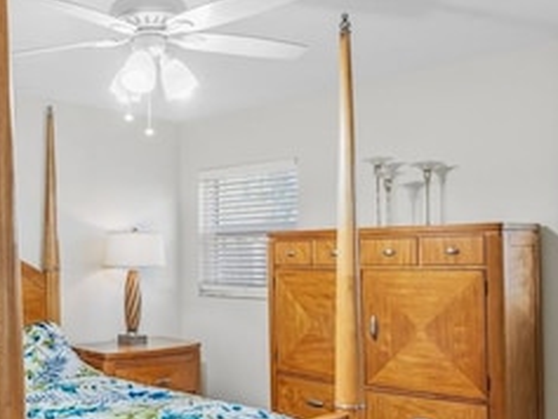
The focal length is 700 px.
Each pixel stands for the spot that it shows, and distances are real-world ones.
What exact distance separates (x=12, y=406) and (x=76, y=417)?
1.35 m

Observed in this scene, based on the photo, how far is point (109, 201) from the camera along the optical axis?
15.9 ft

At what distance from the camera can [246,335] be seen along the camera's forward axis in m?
5.03

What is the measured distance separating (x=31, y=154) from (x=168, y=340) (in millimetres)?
1630

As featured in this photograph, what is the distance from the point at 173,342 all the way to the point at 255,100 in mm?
1746

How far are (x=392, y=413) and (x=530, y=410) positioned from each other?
0.65m

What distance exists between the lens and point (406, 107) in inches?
176

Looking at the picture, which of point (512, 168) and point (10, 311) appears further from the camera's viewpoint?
point (512, 168)

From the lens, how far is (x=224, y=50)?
284 centimetres

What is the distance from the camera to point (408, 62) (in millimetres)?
4237

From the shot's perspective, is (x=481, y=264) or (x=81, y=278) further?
(x=81, y=278)

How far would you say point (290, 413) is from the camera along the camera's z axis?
420 centimetres

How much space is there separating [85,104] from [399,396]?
8.91ft

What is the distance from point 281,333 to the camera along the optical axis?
4.26 meters

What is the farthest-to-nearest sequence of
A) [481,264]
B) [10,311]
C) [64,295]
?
1. [64,295]
2. [481,264]
3. [10,311]

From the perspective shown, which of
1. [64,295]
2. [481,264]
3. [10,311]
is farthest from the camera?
[64,295]

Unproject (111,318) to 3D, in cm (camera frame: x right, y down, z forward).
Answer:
(-118, 77, 477)

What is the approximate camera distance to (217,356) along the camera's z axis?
5.15 metres

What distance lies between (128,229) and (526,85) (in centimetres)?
262

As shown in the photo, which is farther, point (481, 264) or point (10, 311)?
point (481, 264)

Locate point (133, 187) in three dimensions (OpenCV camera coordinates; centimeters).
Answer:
(-108, -16, 504)

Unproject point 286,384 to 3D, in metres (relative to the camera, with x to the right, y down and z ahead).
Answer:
(0.02, 1.05, 4.22)

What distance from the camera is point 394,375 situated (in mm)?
3818
